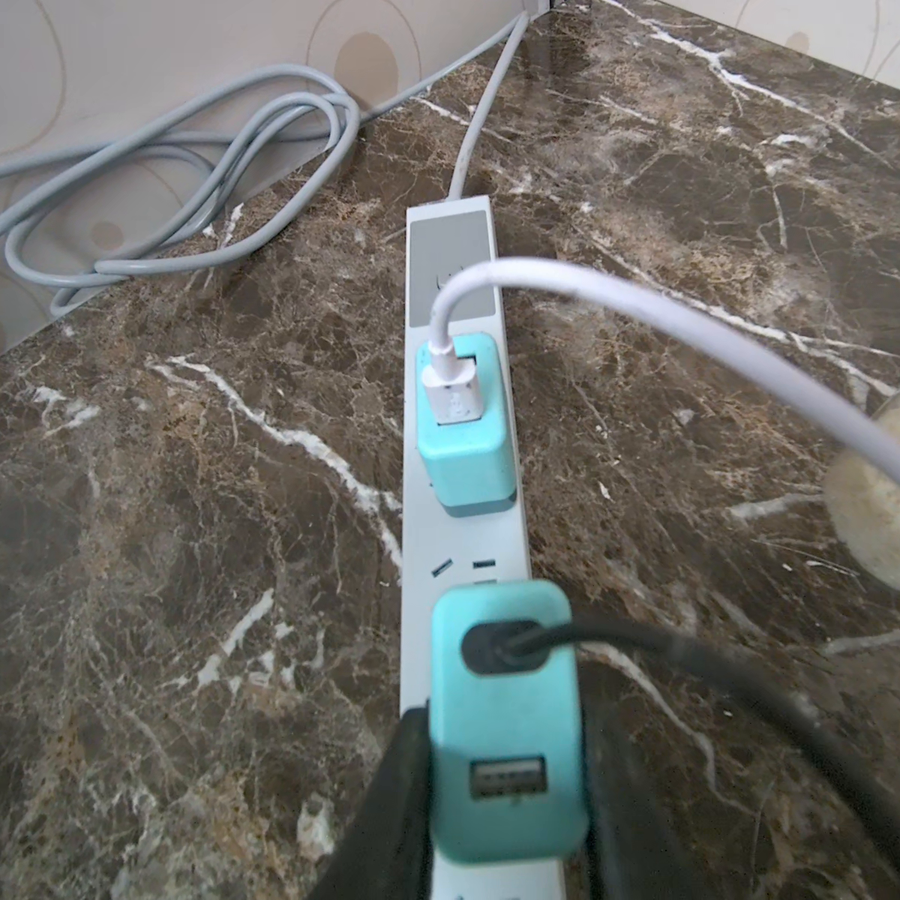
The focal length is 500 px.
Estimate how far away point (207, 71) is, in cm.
33.4
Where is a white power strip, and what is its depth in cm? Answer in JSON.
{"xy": [454, 551], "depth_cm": 17.2}
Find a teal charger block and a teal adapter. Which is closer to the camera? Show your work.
Teal charger block: at (469, 457), depth ≈ 14.2 cm
Teal adapter: at (508, 801), depth ≈ 8.0 cm
Comparison: 8.0 < 14.2
Closer: teal adapter
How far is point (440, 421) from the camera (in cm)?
14.1
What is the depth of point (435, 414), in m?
0.140
